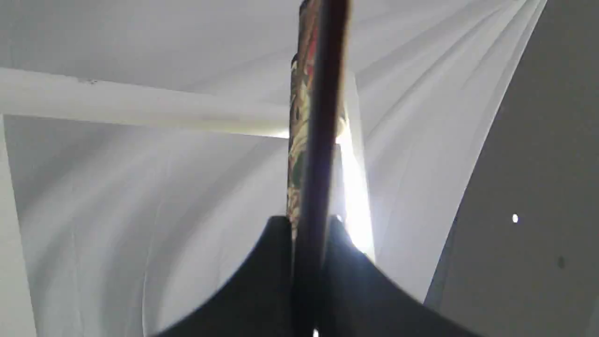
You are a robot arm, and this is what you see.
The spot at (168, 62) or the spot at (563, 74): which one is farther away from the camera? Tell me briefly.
The more distant is the spot at (563, 74).

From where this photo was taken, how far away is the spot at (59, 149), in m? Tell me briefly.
Close to 1.22 m.

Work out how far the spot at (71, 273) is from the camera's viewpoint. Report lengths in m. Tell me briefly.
Close to 1.38 m.

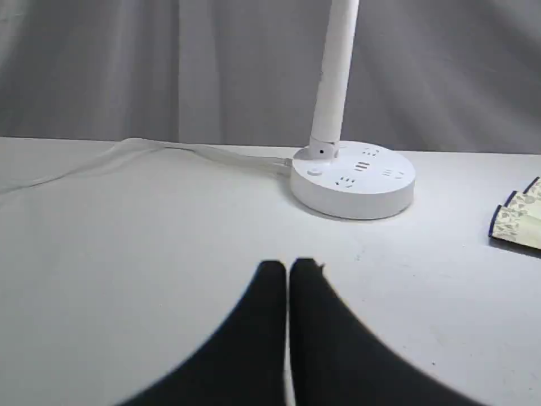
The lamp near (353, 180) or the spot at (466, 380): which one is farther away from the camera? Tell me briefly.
The more distant is the lamp near (353, 180).

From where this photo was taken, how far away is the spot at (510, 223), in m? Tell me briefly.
Close to 0.53 m.

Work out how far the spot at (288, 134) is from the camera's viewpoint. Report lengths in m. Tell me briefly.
Close to 1.42 m.

